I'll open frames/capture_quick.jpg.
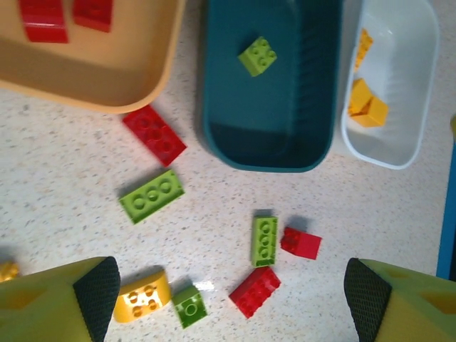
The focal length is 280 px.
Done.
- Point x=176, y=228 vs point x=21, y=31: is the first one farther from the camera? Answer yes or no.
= Yes.
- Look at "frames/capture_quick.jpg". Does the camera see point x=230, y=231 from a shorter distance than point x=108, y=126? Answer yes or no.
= No.
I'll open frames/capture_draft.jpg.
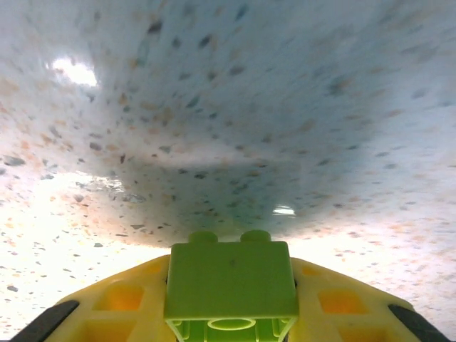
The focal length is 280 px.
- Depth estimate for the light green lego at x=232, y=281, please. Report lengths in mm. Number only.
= 67
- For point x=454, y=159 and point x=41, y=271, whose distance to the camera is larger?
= point x=41, y=271
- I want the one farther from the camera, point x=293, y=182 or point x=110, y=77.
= point x=293, y=182
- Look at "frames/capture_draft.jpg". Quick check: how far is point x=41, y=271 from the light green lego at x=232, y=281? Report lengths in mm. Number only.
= 79
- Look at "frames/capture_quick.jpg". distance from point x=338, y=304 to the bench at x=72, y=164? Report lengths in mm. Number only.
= 432
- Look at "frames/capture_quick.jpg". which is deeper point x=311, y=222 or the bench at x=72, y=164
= point x=311, y=222
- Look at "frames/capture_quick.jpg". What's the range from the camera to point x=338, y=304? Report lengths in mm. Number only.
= 441
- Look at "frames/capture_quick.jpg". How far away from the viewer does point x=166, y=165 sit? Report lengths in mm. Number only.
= 287
